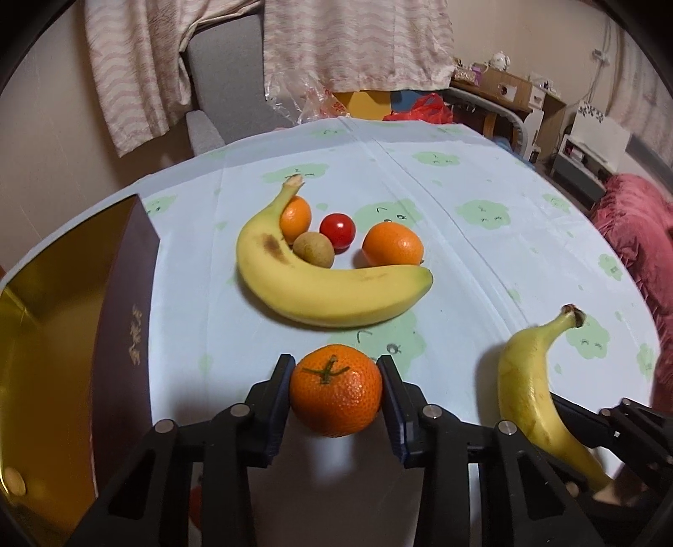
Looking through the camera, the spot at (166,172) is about 0.305 m away.
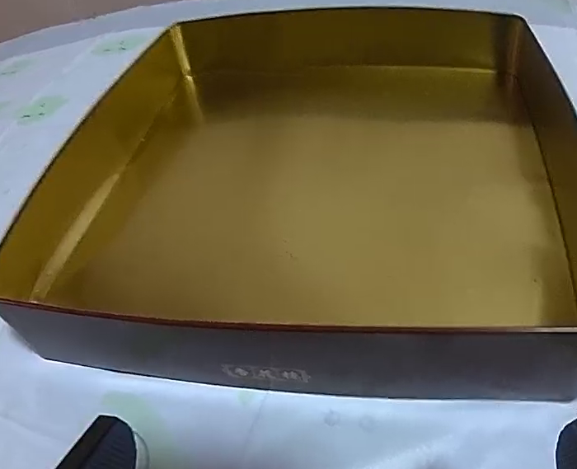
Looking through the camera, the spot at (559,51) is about 0.371 m away.
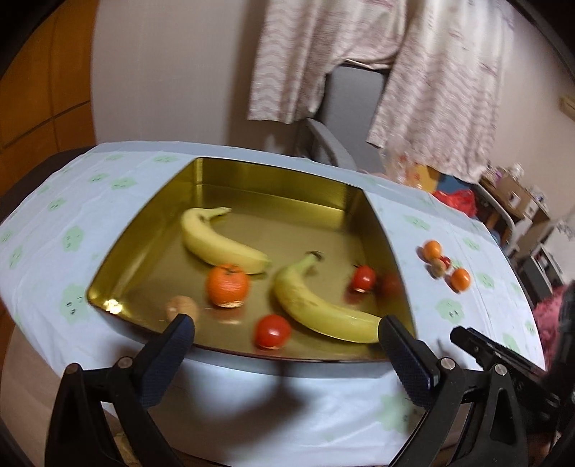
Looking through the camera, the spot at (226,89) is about 0.939 m away.
